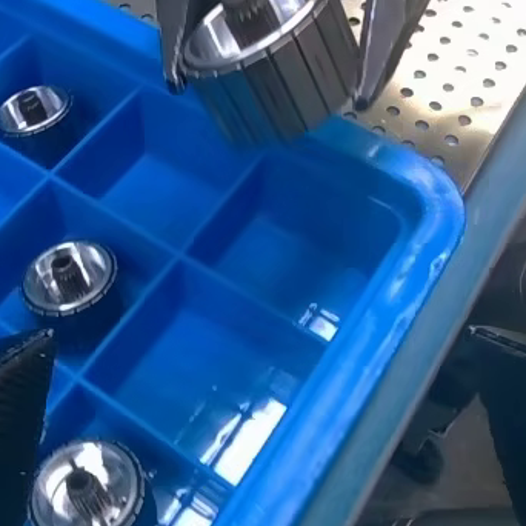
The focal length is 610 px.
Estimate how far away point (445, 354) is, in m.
0.199
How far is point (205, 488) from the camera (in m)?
0.174
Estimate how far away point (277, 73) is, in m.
0.130
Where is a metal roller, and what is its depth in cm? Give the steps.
Pixel: (271, 60)
Edges: (196, 88), (350, 26)
Apparent span = √((350 − 196)² + (88 − 26)²) = 166 px
True span ≈ 3.7 cm
Distance from the camera = focal length × true span ÷ apparent span = 610 × 3.7 ÷ 166 = 13.6 cm
